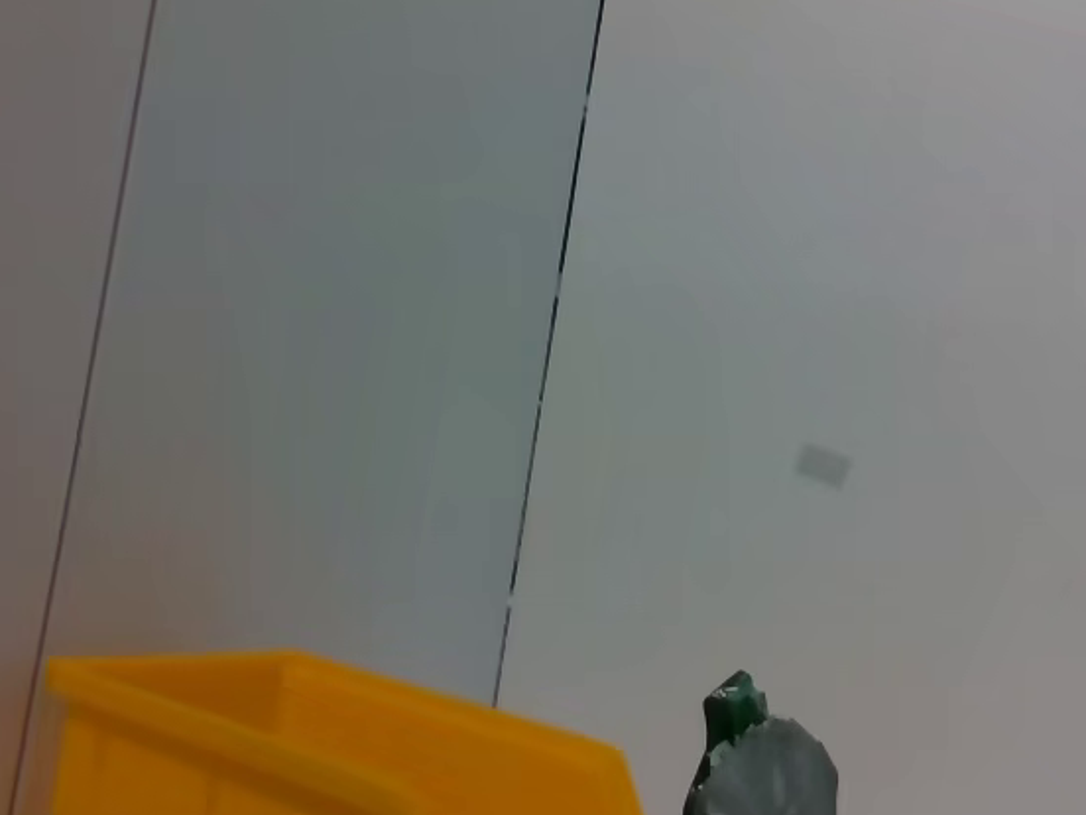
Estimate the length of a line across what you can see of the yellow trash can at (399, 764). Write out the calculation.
True size ≈ 21.9 cm
Endpoints: (60, 764), (624, 764)
Size in pixels = 624 - 60 = 564 px
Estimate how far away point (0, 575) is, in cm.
47.8
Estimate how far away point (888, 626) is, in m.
0.728
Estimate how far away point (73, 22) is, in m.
0.480
